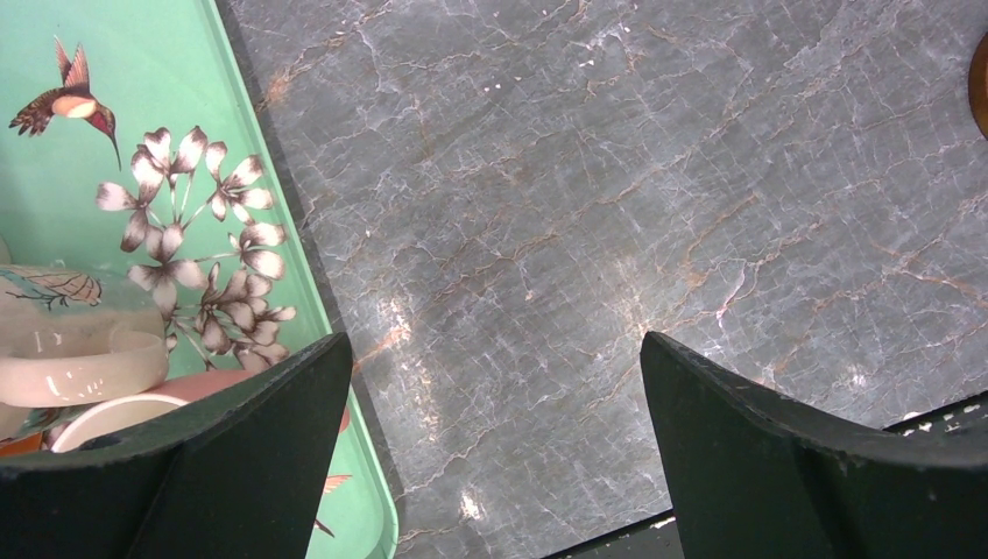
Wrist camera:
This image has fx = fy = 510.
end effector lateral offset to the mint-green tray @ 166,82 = Left 19.9 cm
